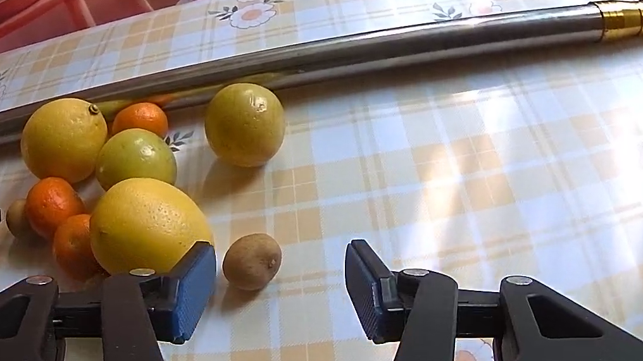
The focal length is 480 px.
**is the kiwi over 2 centimetres wide
Return a boolean.**
true

